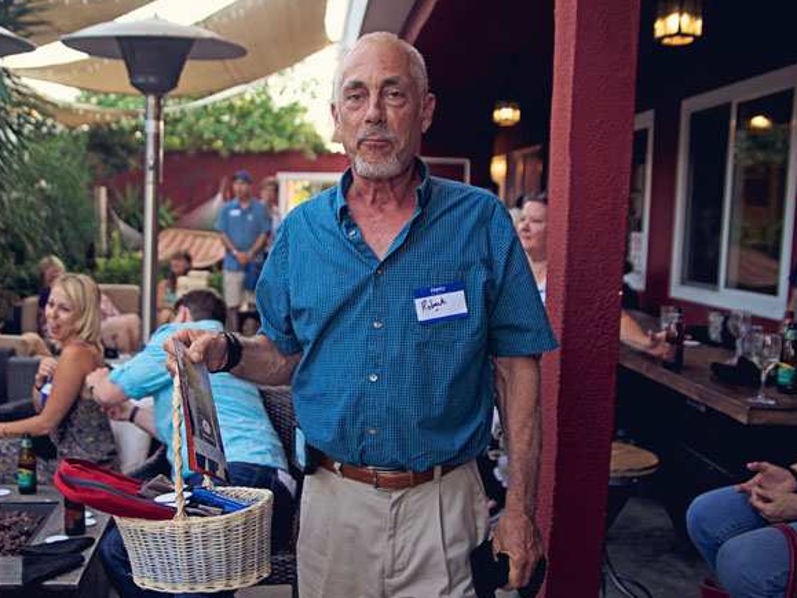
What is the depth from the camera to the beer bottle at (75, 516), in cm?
275.6
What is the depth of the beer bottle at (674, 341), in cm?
365.2
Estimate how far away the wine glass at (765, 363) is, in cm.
324.4
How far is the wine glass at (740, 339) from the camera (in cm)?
373.2
